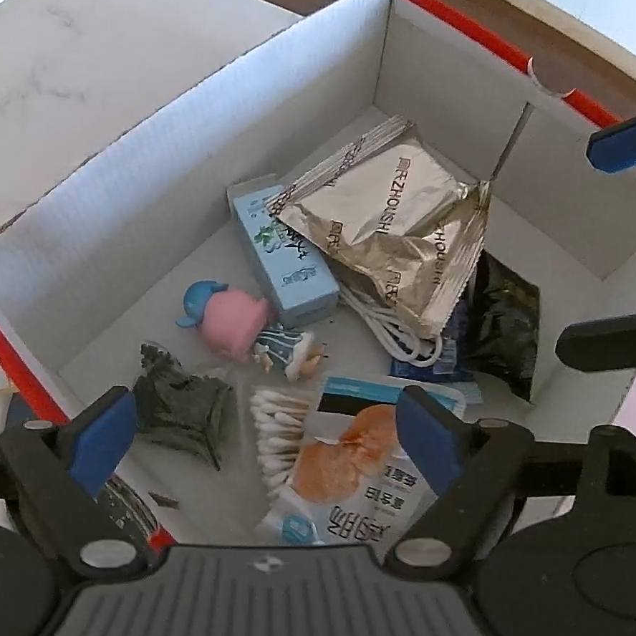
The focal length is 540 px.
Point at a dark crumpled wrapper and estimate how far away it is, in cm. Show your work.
Position in the image: (181, 409)
Opposite edges: (134, 385), (227, 424)
Size in pixels = sqrt((227 - 134)**2 + (424 - 385)**2) = 101 px
Actual size ~ 4.8 cm
Depth = focal length * actual size / size in pixels = 540 * 4.8 / 101 = 25.7 cm
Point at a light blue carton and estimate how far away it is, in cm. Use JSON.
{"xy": [278, 256], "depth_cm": 26.2}
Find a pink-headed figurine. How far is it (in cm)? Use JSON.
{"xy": [251, 330], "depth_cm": 25.2}
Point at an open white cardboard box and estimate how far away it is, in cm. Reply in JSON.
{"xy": [200, 92], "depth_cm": 21.9}
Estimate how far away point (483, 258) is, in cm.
26.3
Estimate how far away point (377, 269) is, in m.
0.252
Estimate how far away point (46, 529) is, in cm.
6.3
